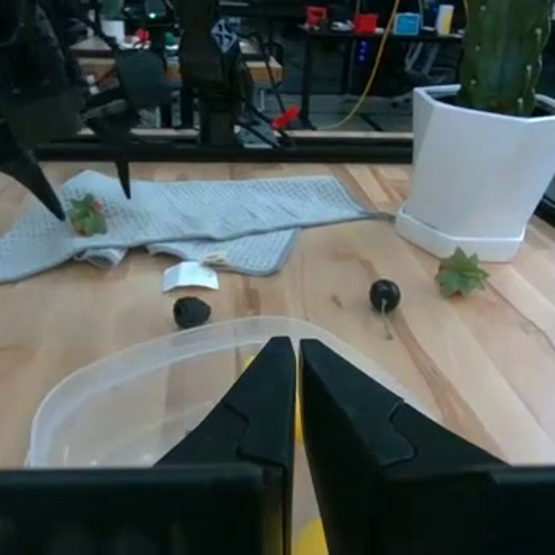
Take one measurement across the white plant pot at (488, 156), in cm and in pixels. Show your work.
True size ≈ 11.7 cm
Edges: (413, 165), (547, 183)
Size in the image = √((547 - 413)² + (183 - 165)²) = 135 px
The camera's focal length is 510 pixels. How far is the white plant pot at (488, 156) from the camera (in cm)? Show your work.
Distance from the camera = focal length × true size / size in the image = 510 × 11.7 / 135 = 44.2 cm
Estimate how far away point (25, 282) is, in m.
0.417
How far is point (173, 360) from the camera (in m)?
0.280
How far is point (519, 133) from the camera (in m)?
0.410
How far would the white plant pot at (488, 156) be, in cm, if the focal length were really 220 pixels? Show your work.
Distance from the camera = focal length × true size / size in the image = 220 × 11.7 / 135 = 19.1 cm
